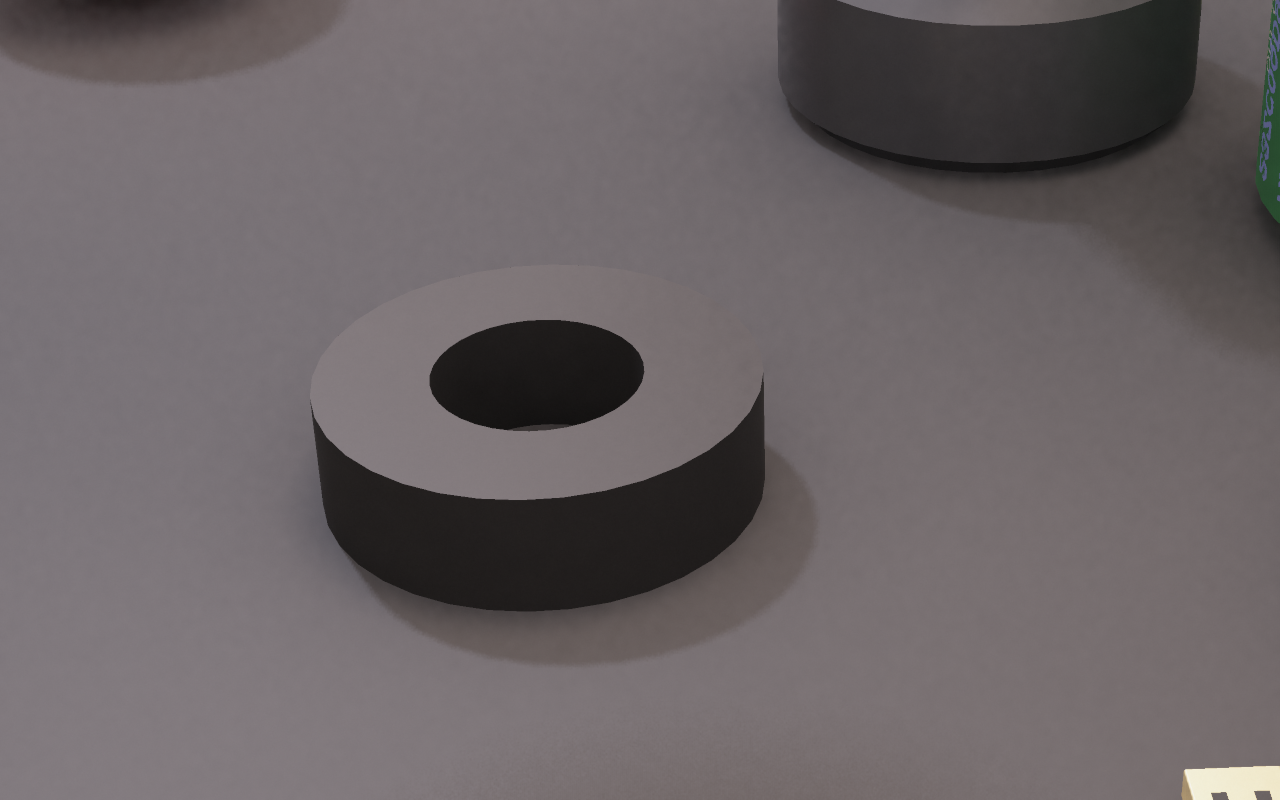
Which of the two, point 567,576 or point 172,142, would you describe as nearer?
point 567,576

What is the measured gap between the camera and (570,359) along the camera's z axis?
1.307 feet

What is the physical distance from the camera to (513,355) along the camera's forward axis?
39.8 centimetres

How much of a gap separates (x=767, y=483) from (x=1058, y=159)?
0.114 m

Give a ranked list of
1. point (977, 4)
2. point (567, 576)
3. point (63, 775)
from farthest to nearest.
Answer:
point (977, 4)
point (567, 576)
point (63, 775)

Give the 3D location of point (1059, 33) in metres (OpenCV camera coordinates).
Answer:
(0.074, -0.065, 0.456)

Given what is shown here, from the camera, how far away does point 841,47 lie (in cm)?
47.1

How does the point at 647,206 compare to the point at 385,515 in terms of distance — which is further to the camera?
the point at 647,206

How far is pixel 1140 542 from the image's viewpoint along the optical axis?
372 mm

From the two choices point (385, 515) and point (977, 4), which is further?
point (977, 4)

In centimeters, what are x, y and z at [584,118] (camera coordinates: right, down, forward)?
(-1.1, -5.5, 50.0)

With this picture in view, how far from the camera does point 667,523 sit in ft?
1.189

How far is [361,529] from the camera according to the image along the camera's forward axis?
370mm

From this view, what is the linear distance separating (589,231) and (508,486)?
0.369 feet

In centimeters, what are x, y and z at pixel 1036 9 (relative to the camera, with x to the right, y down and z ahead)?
(7.0, -6.9, 45.5)

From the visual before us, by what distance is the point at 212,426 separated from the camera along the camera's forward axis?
16.09 inches

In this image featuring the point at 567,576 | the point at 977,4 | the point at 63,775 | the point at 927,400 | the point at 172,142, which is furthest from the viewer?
the point at 172,142

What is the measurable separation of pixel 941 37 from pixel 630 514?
0.139 meters

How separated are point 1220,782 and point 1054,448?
0.285 feet

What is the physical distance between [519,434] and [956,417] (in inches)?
2.97

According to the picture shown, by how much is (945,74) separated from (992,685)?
0.151m

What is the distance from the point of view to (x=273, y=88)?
0.518 meters

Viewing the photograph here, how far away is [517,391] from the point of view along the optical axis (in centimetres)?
40.1
